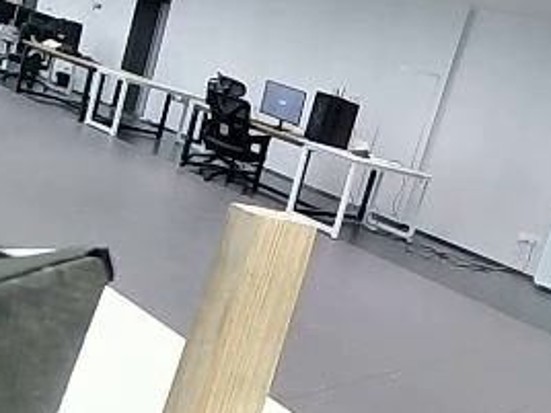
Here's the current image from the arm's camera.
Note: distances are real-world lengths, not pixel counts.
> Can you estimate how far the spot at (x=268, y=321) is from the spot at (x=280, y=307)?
0.7 cm
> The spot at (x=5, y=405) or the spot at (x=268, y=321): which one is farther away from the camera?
The spot at (x=268, y=321)
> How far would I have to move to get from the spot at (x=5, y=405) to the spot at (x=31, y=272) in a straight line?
1.5 cm
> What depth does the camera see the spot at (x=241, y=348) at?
23.4 cm
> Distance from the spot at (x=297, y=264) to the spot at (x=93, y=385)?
36.3 cm
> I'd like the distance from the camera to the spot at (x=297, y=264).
24.6 cm
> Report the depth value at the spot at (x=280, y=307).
24.3 cm
